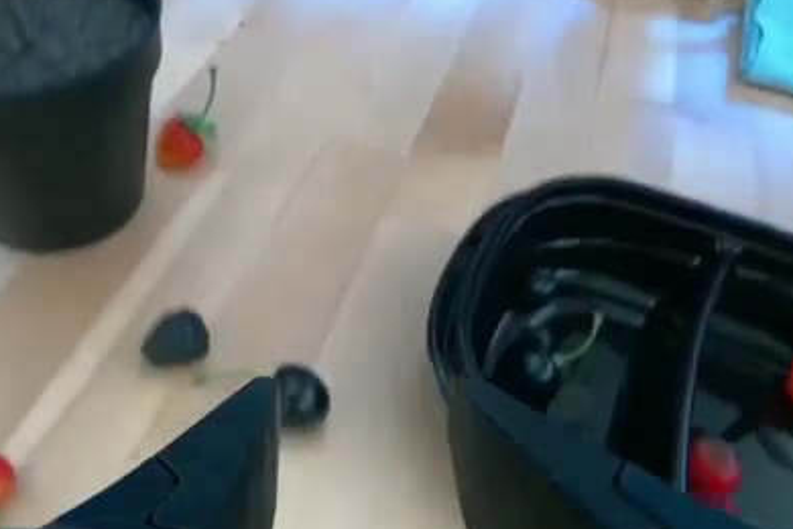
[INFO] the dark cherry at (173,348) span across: 0.025 metres
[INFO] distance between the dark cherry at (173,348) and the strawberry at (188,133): 0.131 metres
